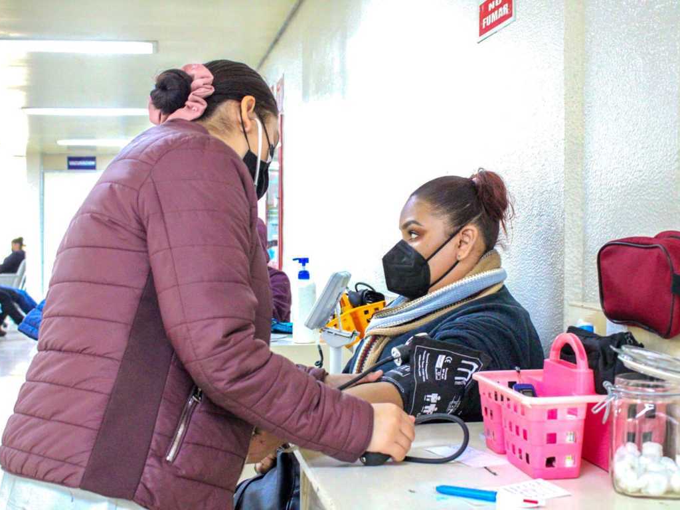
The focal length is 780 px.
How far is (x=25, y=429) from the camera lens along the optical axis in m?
1.16

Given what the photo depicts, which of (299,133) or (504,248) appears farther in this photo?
(299,133)

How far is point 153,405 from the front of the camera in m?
1.15

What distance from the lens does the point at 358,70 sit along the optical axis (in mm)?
3609

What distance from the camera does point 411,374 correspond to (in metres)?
1.53

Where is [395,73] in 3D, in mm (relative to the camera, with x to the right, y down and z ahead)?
(218, -715, 3082)

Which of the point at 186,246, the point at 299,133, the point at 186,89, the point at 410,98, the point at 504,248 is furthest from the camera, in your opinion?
the point at 299,133

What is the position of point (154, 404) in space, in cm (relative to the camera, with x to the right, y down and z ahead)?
(-27, 22, 115)

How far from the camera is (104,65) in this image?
6807 millimetres

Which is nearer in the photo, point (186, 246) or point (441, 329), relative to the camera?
point (186, 246)

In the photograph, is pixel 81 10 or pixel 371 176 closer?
pixel 371 176

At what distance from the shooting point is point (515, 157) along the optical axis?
2084 millimetres

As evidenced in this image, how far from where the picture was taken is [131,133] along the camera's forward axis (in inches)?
447

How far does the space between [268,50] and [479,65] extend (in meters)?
4.50

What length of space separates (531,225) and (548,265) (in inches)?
5.4

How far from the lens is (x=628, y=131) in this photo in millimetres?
1688

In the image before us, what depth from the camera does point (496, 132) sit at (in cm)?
220

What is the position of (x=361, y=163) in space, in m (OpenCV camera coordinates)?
(0.10, -0.42, 3.56)

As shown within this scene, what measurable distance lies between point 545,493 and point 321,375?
653mm

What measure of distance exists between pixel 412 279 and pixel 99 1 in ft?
12.8

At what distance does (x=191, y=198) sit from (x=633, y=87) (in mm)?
1033

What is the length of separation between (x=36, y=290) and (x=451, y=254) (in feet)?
46.1

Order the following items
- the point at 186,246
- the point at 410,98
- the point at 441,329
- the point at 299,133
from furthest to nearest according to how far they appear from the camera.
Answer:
the point at 299,133, the point at 410,98, the point at 441,329, the point at 186,246
